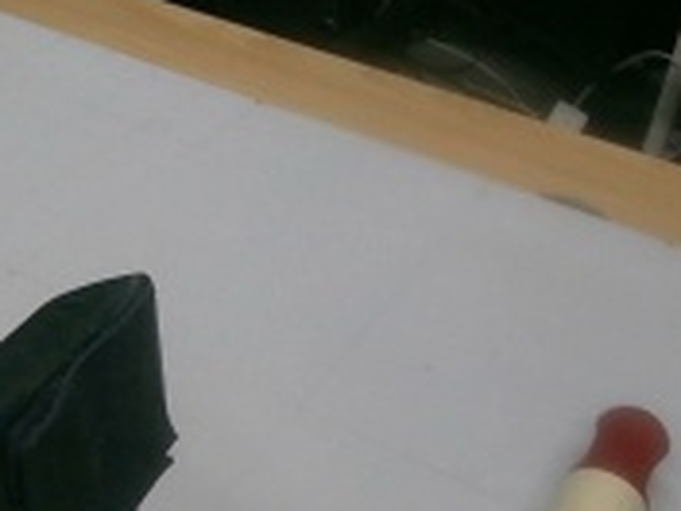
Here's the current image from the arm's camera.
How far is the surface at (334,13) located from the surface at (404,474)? 162.3 centimeters.
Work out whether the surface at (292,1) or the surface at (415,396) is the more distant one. The surface at (292,1).
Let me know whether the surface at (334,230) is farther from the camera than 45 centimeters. No.
